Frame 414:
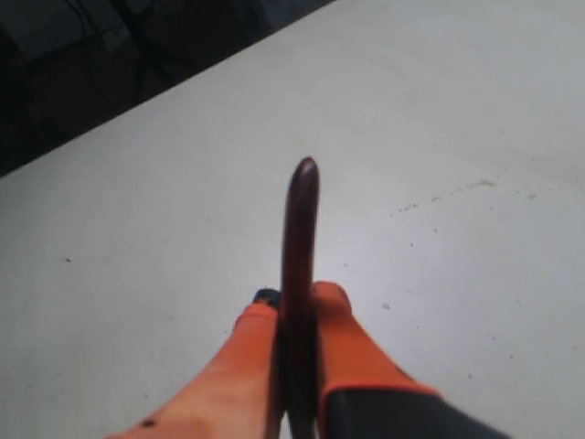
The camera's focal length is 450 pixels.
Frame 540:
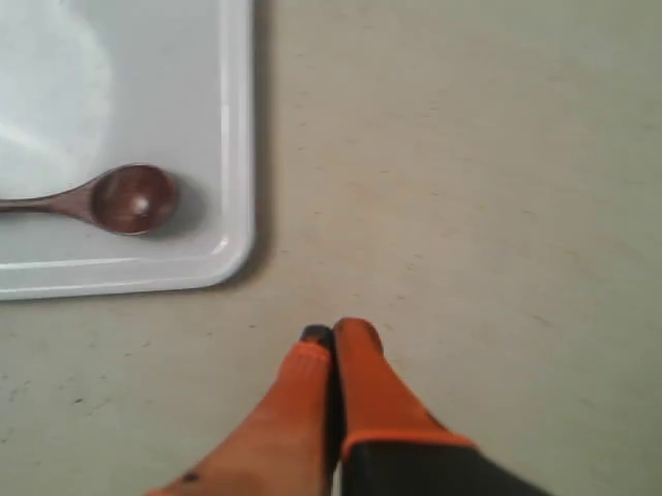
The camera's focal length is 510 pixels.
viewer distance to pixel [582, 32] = 0.285 meters
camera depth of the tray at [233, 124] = 0.295 meters
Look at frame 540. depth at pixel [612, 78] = 0.284 meters
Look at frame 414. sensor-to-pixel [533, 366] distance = 0.239 meters
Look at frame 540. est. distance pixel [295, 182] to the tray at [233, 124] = 0.049 meters
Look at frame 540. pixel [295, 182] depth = 0.295 meters
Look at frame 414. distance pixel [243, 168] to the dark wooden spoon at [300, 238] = 0.344 meters
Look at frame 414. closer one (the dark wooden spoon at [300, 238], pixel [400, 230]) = the dark wooden spoon at [300, 238]
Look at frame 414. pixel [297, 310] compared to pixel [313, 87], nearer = pixel [297, 310]
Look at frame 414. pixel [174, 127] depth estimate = 0.519 meters
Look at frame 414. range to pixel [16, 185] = 0.542 meters
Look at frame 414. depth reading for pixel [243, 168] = 0.428 meters
